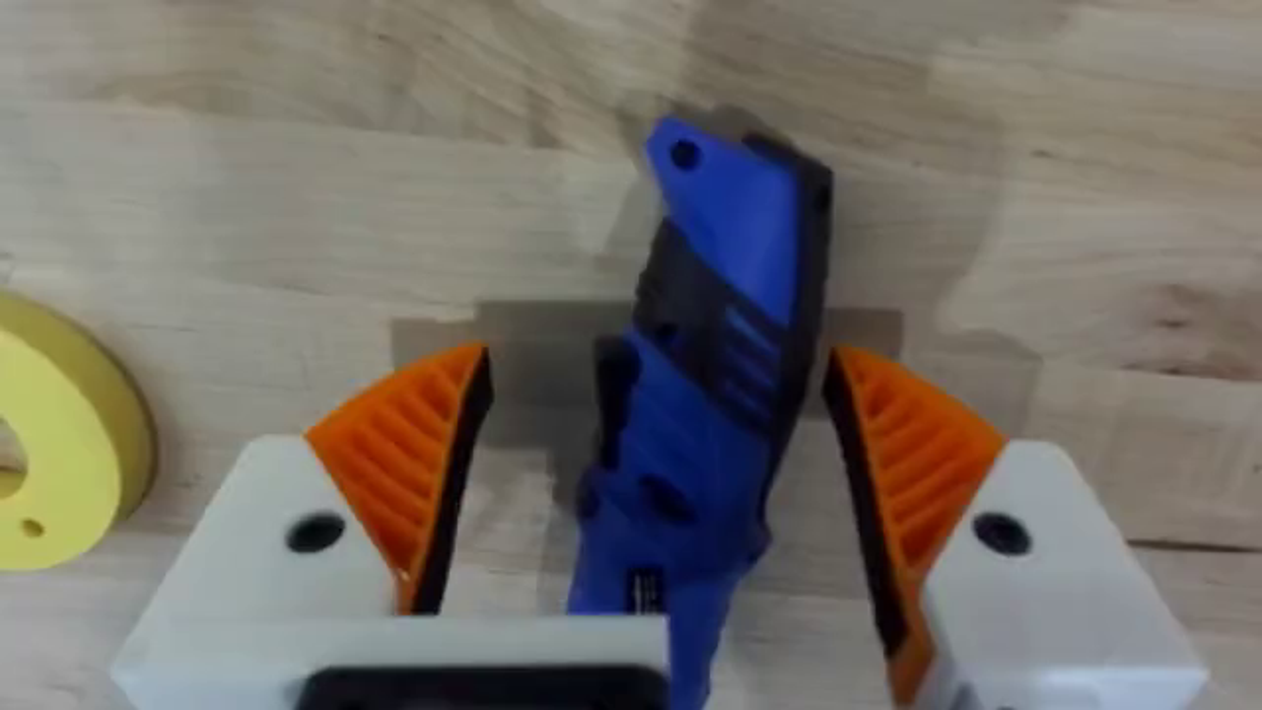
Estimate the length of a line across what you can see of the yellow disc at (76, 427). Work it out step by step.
Real size ≈ 7.1 cm
Opposite edges: (76, 326), (76, 555)
Size in pixels = 555 - 326 = 229 px
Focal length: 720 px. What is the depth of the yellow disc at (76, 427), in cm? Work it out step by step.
Depth = focal length × real size / size in pixels = 720 × 7.1 / 229 = 22.3 cm
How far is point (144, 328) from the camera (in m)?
0.212
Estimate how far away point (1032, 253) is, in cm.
20.2
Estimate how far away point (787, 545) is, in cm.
23.6
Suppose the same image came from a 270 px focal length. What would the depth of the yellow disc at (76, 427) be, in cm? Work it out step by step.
Depth = focal length × real size / size in pixels = 270 × 7.1 / 229 = 8.4 cm
